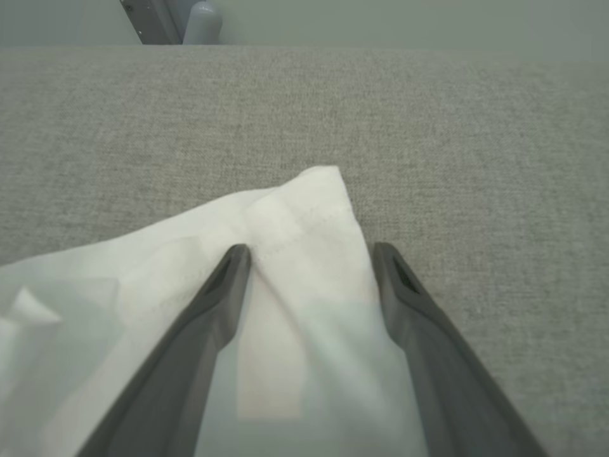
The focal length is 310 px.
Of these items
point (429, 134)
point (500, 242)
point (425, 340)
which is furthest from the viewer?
point (429, 134)

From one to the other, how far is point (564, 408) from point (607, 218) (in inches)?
2.43

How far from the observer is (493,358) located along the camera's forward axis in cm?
8.3

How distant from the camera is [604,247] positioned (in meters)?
0.095

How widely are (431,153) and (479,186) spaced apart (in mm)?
20

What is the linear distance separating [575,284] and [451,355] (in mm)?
55

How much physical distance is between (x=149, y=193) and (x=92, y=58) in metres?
0.085

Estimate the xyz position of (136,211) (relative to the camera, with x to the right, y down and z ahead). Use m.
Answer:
(-0.056, -0.006, 0.102)

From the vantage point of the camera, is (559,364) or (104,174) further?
(104,174)

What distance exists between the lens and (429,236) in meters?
0.098

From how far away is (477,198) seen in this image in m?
0.104

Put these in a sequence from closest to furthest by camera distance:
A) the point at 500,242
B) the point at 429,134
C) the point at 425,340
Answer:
the point at 425,340 → the point at 500,242 → the point at 429,134

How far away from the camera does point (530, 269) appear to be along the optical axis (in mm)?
92

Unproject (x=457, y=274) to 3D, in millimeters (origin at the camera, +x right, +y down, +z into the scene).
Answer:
(44, 13, 91)

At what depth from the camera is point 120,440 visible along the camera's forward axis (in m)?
0.051

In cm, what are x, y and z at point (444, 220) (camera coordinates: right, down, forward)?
(4.5, -0.3, 10.0)

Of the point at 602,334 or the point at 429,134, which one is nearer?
the point at 602,334

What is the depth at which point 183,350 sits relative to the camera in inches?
2.74

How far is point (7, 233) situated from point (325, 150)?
0.110 metres

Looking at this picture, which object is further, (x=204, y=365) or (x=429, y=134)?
(x=429, y=134)

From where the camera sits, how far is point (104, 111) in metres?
0.121

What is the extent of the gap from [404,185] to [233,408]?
8.5 cm

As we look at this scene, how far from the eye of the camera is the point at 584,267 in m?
0.092
